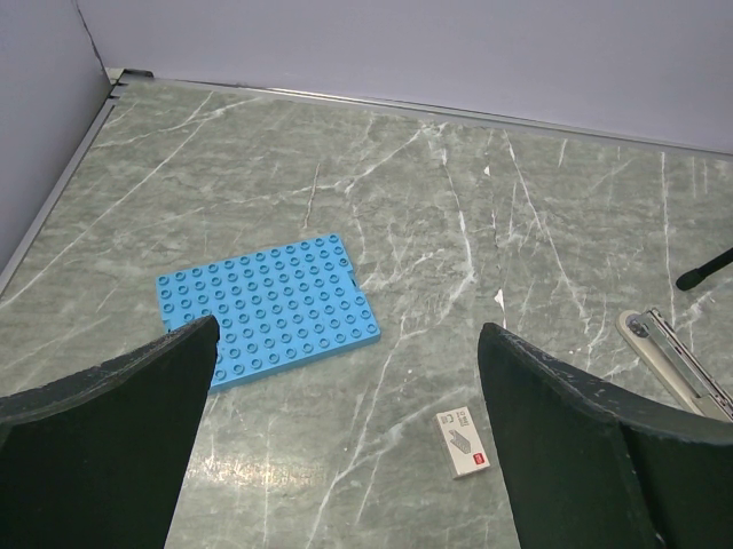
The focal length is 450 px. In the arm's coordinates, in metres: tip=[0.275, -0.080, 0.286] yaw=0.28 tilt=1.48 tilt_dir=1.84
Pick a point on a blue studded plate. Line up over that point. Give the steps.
Blue studded plate: pixel (289, 305)
Spot straight below the gripper: (313, 479)
Error right in the image: about -0.036 m
Error up in the image: about 0.152 m
Image right, in the arm's axes = (cos(yaw), sin(yaw)) = (cos(0.28), sin(0.28)) = (0.961, 0.276)
Image up, in the arm's axes = (-sin(yaw), cos(yaw)) = (-0.276, 0.961)
Move = error right * image right + error up * image up = -0.036 * (0.961, 0.276) + 0.152 * (-0.276, 0.961) = (-0.077, 0.136) m
New position = tip + move = (0.275, -0.080) + (-0.077, 0.136) = (0.198, 0.056) m
Length of the move = sqrt((-0.077)^2 + 0.136^2) = 0.156 m
Lined up already (within 0.02 m)? 0.156 >= 0.02, so no
